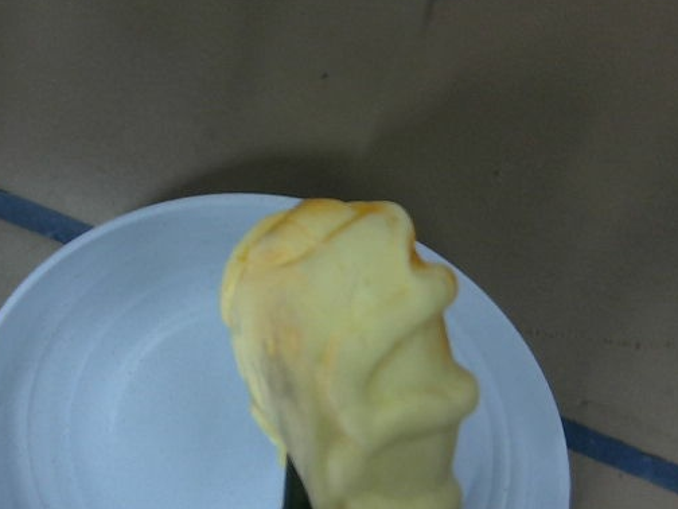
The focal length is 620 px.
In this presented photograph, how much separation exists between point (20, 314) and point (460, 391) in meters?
0.14

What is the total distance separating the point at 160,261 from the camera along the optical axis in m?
0.20

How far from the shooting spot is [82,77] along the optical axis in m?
0.20

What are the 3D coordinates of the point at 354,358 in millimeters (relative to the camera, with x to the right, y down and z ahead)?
(3, 21, 125)

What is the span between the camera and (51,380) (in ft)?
0.69

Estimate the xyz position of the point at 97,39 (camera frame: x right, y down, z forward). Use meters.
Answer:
(-0.076, -0.067, 0.192)

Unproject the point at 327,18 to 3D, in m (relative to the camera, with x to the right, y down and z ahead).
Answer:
(-0.003, -0.071, 0.188)

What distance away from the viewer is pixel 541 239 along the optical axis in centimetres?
20.0

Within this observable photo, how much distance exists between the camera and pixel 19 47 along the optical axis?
0.19 meters

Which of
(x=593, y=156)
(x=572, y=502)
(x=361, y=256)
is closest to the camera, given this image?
(x=361, y=256)

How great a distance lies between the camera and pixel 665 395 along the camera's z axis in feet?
0.69

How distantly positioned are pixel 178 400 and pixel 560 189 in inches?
5.80

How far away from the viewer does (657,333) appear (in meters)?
0.21

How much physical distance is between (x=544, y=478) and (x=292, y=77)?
0.510 ft

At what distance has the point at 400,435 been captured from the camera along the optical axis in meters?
0.12

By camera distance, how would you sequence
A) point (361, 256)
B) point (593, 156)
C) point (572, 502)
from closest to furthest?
1. point (361, 256)
2. point (593, 156)
3. point (572, 502)

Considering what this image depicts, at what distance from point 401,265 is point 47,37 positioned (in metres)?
0.14

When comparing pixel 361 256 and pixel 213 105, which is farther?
pixel 213 105

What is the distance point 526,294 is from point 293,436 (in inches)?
4.22

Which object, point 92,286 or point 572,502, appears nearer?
point 92,286

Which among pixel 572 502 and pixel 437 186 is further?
pixel 572 502

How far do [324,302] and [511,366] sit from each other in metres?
0.09

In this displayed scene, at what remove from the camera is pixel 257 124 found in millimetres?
196
